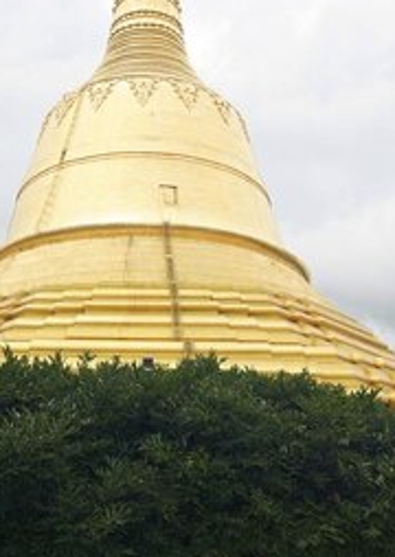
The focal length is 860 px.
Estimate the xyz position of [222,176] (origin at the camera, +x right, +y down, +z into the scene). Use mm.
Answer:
(917, -3797, 32020)

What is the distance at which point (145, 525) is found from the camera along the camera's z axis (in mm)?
9583

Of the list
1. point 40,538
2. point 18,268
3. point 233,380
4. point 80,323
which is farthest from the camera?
point 18,268

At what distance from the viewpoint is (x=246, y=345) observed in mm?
24531

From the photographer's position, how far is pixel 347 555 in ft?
33.7

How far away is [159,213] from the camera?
29464 mm

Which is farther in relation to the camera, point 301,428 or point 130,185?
point 130,185

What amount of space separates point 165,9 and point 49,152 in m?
9.44

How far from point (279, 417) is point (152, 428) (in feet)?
5.27

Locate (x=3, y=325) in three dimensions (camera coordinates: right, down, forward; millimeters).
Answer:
(-5975, 1456, 26055)

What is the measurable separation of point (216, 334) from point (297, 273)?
8.69 m

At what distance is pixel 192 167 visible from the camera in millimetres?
31279

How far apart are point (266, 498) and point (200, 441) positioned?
3.63 feet

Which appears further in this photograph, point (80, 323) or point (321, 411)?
point (80, 323)

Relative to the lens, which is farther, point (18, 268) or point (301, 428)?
point (18, 268)

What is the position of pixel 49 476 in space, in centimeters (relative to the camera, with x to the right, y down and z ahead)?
(-167, 224, 957)

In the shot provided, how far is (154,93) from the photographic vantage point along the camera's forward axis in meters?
33.3

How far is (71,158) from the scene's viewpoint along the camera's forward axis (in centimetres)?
3196

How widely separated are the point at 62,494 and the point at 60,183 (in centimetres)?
2305

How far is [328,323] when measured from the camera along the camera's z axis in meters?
29.0

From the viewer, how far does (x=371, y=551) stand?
10.2 m

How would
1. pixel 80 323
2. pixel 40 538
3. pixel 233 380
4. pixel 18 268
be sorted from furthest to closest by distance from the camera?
pixel 18 268 > pixel 80 323 > pixel 233 380 > pixel 40 538

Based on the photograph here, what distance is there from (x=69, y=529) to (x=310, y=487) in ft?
10.0
